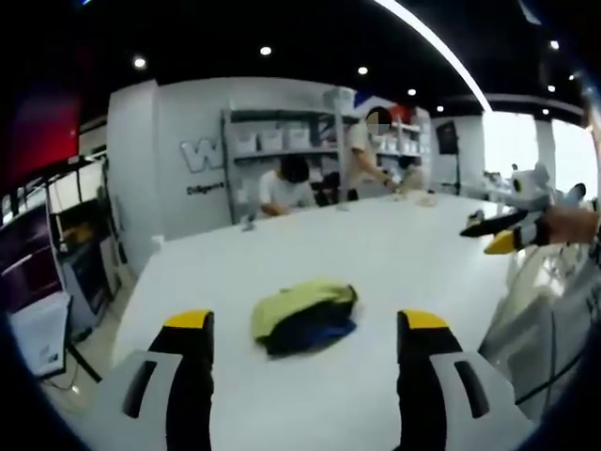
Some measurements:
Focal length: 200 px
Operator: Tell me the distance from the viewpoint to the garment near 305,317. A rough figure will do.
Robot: 1 ft
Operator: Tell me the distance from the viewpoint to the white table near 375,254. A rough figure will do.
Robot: 2 ft
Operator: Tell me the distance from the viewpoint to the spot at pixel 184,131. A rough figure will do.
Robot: 7 ft
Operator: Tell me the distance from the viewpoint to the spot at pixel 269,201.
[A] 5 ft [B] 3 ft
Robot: [A] 5 ft
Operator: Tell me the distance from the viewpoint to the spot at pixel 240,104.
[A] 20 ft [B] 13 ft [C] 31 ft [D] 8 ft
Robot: [D] 8 ft
